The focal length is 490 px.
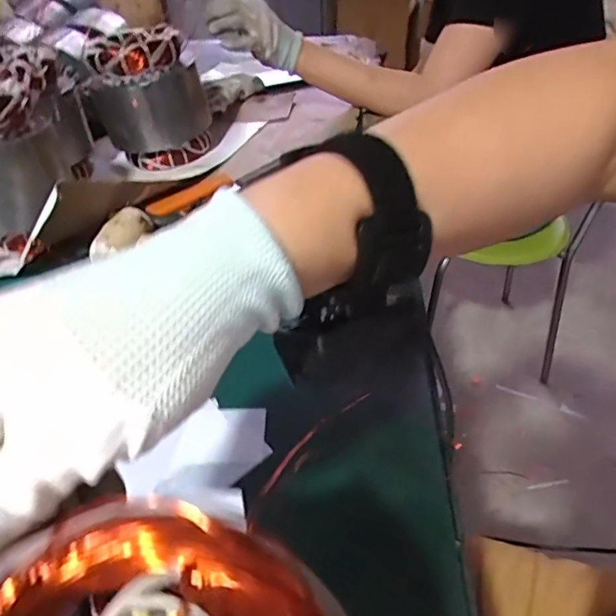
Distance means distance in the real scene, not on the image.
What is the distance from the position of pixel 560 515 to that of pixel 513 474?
0.392ft

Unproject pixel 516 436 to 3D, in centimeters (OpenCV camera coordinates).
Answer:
(50.8, 31.2, 118.8)

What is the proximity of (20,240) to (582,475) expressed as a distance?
1.200 meters

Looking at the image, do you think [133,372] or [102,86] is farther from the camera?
[102,86]

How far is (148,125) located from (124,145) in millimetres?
60

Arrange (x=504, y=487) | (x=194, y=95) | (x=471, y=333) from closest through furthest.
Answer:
(x=194, y=95) < (x=504, y=487) < (x=471, y=333)

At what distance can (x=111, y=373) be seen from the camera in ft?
0.445

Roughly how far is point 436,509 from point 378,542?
0.043 meters

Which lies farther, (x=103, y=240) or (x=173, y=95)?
(x=173, y=95)

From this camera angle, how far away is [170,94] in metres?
0.684

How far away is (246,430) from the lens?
36.0 cm

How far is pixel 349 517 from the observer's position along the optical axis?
1.038ft

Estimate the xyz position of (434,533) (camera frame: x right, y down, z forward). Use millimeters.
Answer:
(79, 142, 307)

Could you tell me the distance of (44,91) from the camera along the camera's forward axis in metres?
0.632

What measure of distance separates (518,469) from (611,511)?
0.195 m

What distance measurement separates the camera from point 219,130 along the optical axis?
34.19 inches

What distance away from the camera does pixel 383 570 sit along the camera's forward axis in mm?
298

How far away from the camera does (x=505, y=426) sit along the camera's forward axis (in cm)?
120.1

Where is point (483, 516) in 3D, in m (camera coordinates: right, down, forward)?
(0.376, 0.447, 1.044)

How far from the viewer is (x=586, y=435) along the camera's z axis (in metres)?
1.212

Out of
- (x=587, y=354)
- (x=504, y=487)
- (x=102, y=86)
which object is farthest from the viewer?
(x=587, y=354)

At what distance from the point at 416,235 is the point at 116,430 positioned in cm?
12.7

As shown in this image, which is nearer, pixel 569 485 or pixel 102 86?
pixel 102 86
